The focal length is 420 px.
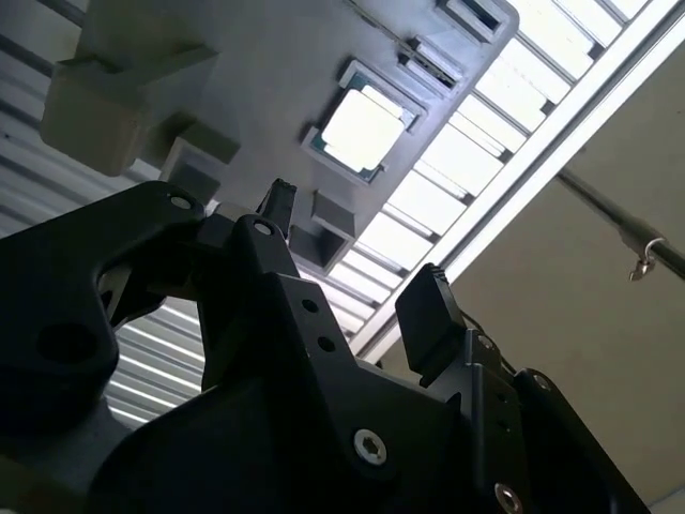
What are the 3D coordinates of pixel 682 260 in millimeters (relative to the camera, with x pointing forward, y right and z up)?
(397, 323, -4)

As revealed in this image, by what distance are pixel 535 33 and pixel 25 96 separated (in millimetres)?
327

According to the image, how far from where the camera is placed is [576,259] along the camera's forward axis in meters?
1.291

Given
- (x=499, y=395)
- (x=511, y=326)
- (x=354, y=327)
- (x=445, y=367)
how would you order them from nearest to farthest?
(x=499, y=395) < (x=445, y=367) < (x=354, y=327) < (x=511, y=326)

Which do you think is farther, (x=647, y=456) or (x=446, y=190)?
(x=647, y=456)

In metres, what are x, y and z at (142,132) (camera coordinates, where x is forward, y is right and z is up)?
(0.153, -0.072, 0.045)

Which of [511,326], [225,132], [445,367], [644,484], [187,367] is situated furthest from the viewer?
[644,484]

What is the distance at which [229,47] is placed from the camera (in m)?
0.254

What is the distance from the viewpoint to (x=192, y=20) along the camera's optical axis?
0.247 meters

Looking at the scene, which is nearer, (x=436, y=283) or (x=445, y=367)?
(x=445, y=367)

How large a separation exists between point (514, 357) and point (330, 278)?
135.8 centimetres

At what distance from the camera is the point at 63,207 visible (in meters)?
0.314

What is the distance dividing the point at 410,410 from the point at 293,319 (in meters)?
0.028

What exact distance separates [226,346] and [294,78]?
0.216m

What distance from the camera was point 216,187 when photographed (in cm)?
29.6

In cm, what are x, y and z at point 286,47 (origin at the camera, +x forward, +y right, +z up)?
(25.4, -3.3, 12.6)

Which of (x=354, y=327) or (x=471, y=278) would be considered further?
(x=471, y=278)

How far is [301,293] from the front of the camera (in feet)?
0.284

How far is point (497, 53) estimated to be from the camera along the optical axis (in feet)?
0.835

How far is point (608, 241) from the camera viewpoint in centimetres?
125.8

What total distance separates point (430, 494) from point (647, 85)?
130.2 cm

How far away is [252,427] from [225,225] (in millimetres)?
58

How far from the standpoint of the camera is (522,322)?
142.2cm
